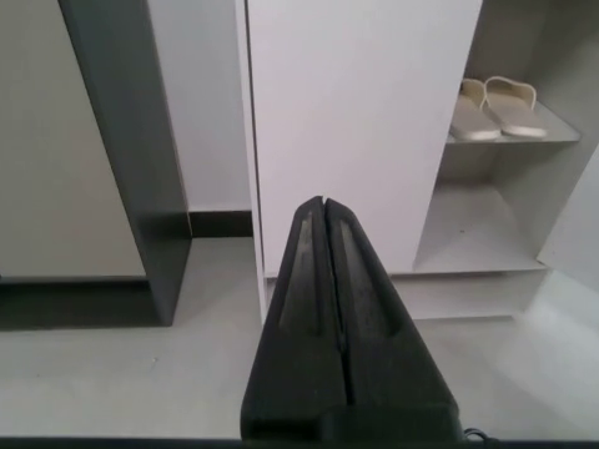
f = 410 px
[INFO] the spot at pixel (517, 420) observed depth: 0.623 m
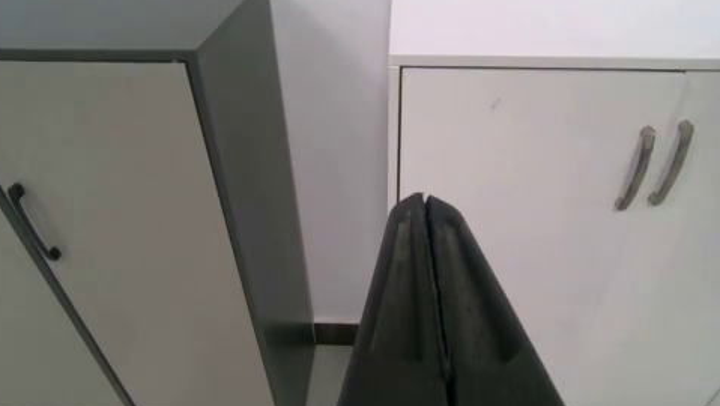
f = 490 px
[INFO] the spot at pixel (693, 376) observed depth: 0.617 m
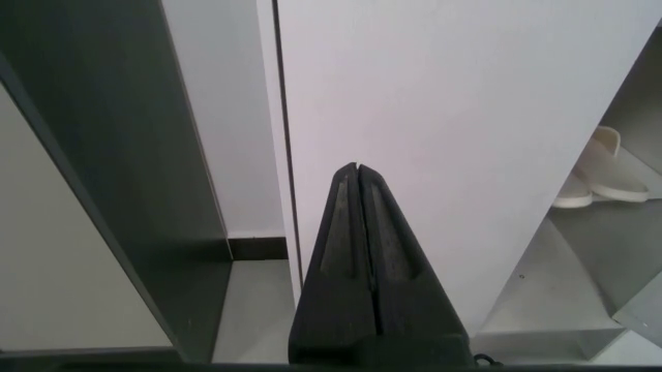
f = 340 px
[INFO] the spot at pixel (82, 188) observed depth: 0.273 m
